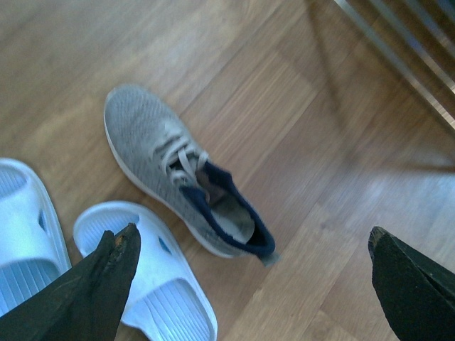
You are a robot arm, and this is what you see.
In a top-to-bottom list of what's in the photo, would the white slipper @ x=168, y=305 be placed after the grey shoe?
yes
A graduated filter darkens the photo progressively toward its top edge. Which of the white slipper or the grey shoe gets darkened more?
the grey shoe
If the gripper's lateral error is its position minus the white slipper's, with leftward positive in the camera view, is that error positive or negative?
negative
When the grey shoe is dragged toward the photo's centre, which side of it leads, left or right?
right
